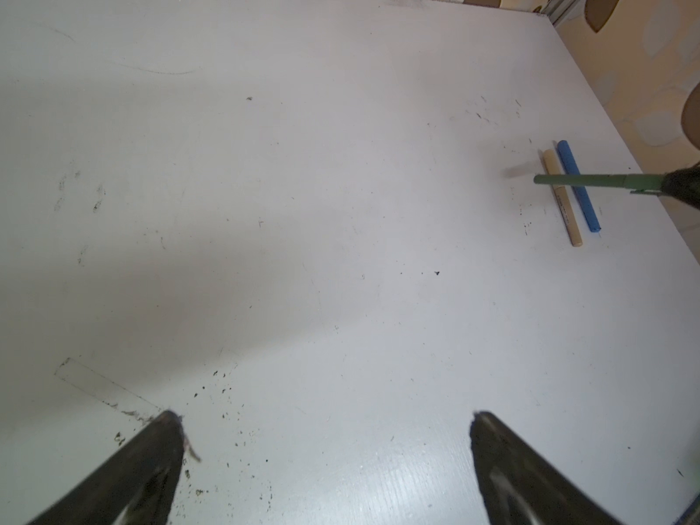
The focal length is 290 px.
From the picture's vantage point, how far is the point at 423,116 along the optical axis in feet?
1.274

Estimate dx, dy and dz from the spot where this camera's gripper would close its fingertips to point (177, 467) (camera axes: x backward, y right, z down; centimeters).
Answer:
(0.6, -4.6, 0.9)

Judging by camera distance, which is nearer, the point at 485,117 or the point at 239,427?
the point at 239,427

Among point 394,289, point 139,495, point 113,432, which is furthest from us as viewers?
point 394,289

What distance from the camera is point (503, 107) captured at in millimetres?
458

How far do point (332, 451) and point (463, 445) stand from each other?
12.3cm

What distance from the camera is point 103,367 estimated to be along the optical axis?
18.9 centimetres

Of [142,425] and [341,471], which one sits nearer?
[142,425]

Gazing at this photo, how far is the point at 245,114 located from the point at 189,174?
0.087m

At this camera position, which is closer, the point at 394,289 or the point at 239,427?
the point at 239,427

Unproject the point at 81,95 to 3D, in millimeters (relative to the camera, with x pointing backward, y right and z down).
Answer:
(-238, -236, -137)

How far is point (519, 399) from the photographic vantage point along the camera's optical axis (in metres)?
0.306

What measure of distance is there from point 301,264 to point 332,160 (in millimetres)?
117

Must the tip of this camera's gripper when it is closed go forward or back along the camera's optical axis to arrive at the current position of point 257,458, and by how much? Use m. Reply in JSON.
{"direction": "forward", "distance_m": 0.114}

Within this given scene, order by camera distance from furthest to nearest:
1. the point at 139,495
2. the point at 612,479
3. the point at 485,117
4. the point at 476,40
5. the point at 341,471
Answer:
the point at 476,40 → the point at 485,117 → the point at 612,479 → the point at 341,471 → the point at 139,495

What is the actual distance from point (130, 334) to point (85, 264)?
0.197ft

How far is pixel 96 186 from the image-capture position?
22.1 centimetres

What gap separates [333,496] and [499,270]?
275 millimetres

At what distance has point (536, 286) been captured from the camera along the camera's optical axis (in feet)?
1.197

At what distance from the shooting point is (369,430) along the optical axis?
243mm

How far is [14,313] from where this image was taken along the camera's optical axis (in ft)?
0.589

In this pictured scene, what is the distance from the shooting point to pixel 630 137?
601 millimetres

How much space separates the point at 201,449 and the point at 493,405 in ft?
0.852

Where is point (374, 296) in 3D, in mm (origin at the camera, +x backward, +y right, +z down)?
(-282, 22, 31)

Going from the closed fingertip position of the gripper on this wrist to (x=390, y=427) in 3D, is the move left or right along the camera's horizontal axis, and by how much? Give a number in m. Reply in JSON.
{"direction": "right", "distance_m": 0.041}

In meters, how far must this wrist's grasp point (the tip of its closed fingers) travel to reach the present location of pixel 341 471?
0.165

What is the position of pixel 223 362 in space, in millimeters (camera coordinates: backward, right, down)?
(-218, -97, 72)
